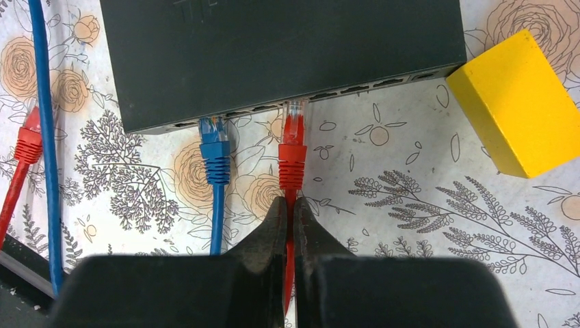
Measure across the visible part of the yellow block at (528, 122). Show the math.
Physical size ~ 4.9 cm
Endpoints: (486, 52), (554, 166)
Size in pixels = sqrt((554 - 486)**2 + (166 - 52)**2) = 133 px
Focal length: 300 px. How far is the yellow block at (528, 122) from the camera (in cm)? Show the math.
Distance from the camera = focal length * physical size / size in pixels = 300 * 4.9 / 133 = 11.1 cm
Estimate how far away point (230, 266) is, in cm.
3.3
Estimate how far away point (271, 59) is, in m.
0.130
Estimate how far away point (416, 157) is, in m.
0.141
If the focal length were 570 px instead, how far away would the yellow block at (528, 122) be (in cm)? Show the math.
Distance from the camera = focal length * physical size / size in pixels = 570 * 4.9 / 133 = 21.0 cm
